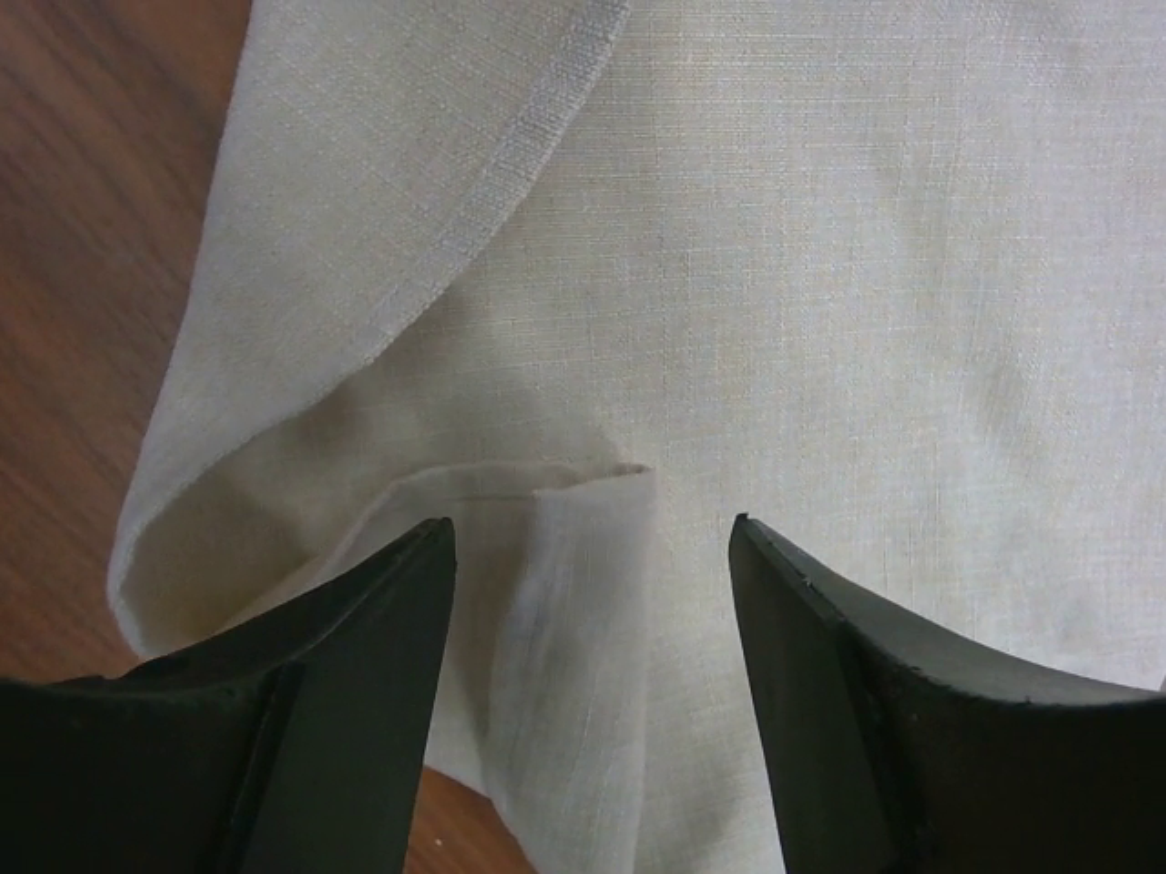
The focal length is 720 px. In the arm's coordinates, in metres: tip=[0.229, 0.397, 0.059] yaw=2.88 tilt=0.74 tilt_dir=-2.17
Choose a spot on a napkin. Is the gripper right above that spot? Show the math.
Napkin: pixel (820, 274)
Spot straight below the gripper: (577, 520)
Offset right in the picture ≈ 0.078 m
Offset up in the picture ≈ 0.056 m
Picture right, in the arm's axes = (cos(yaw), sin(yaw)) = (cos(2.88), sin(2.88)) = (-0.966, 0.259)
Picture up, in the arm's axes = (-sin(yaw), cos(yaw)) = (-0.259, -0.966)
Move = offset right × picture right + offset up × picture up = 0.078 × (-0.966, 0.259) + 0.056 × (-0.259, -0.966) = (-0.090, -0.034) m
Target = tip + move = (0.229, 0.397) + (-0.090, -0.034) = (0.139, 0.363) m
Length of the move = √((-0.090)² + (-0.034)²) = 0.096 m
Lined up (within 0.02 m)? 0.096 ≥ 0.02, so no
